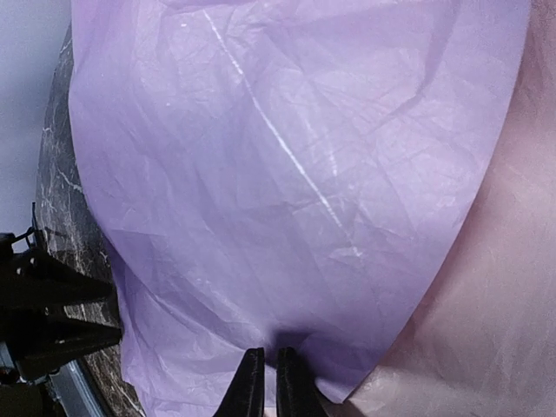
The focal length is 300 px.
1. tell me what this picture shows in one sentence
a close-up of a thin, wrinkled lilac sheet with black gripper fingers at the left and bottom edges.
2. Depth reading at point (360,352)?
7.7 cm
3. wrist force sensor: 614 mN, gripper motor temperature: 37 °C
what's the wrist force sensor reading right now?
the wrist force sensor reads 614 mN.
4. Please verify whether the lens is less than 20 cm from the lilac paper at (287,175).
yep
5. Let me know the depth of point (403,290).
7.0 cm
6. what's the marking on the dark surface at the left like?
pale, marble-like streaks
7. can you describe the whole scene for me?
a thin, wrinkly lilac sheet fills most of the view, with a paler pinkish material on the right. on the left there's a dark surface with light streaks and a smooth greyish area beyond it. black gripper fingers poke in from the left and bottom edges.
